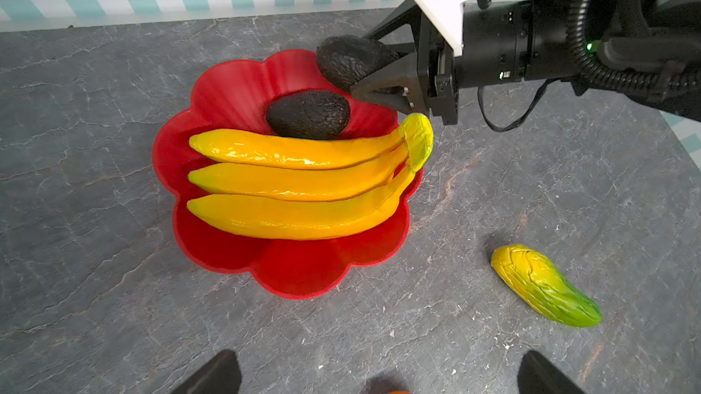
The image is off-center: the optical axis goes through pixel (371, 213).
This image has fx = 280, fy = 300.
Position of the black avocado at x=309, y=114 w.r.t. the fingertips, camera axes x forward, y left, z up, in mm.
(205, 70, 144)

